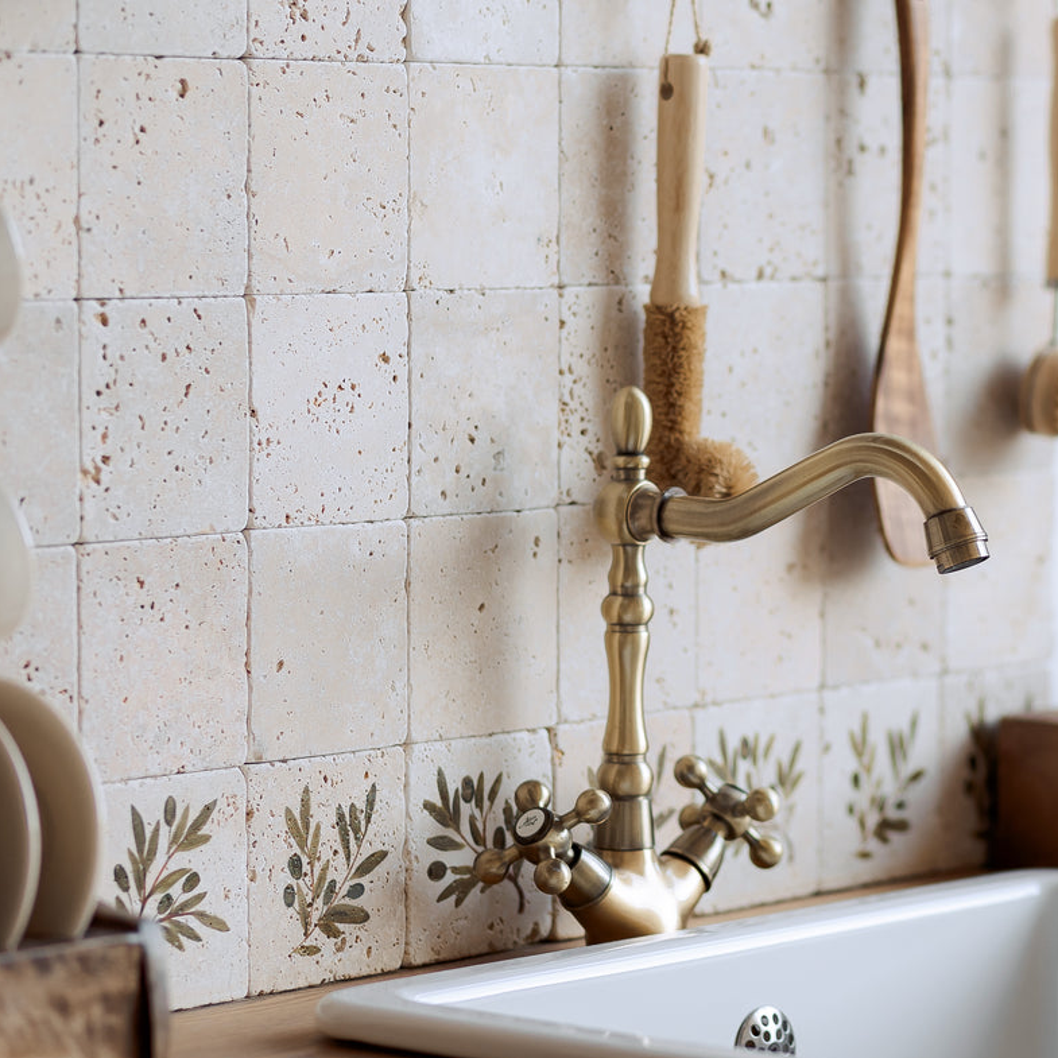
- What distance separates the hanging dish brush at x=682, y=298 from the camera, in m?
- The depth is 1.732 metres.
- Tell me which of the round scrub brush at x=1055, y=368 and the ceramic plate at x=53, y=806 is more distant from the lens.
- Probably the round scrub brush.
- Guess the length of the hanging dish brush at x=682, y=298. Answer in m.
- It measures roughly 0.210 metres.
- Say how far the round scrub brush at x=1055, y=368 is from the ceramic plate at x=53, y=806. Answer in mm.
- ~638 millimetres
